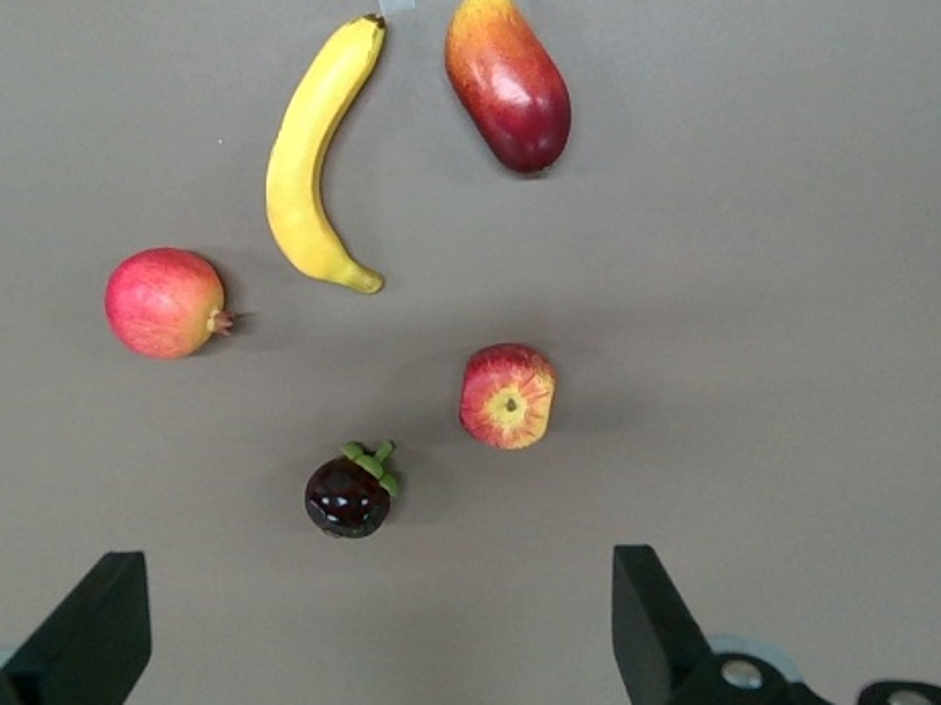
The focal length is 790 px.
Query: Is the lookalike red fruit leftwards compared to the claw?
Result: Yep
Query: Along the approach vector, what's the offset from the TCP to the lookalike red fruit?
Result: About 35.8 cm
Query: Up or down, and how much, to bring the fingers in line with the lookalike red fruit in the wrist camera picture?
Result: 0.9 cm up
